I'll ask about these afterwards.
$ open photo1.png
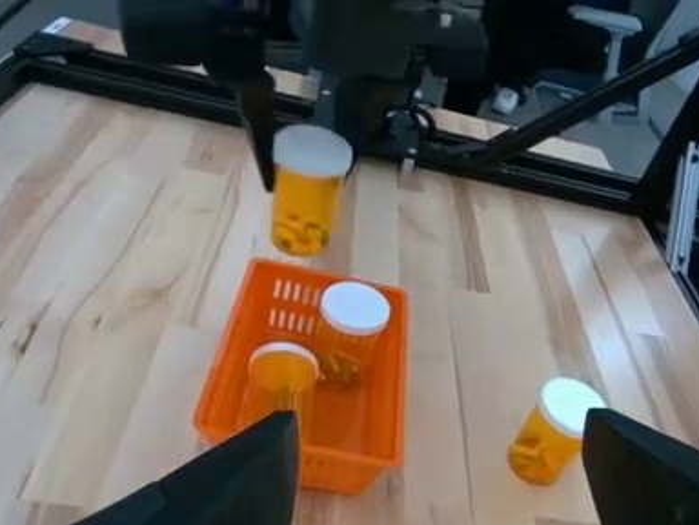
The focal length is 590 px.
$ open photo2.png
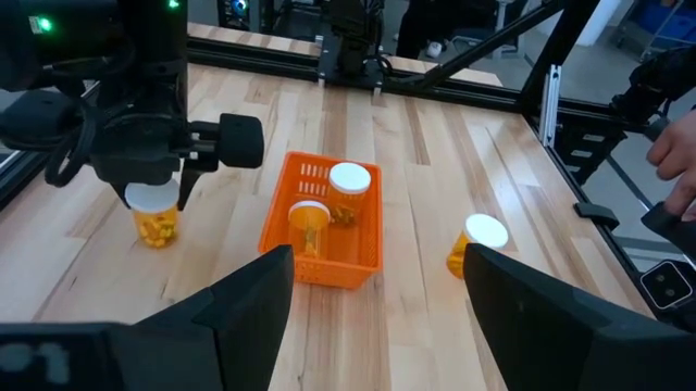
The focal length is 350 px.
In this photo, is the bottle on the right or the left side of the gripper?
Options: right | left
left

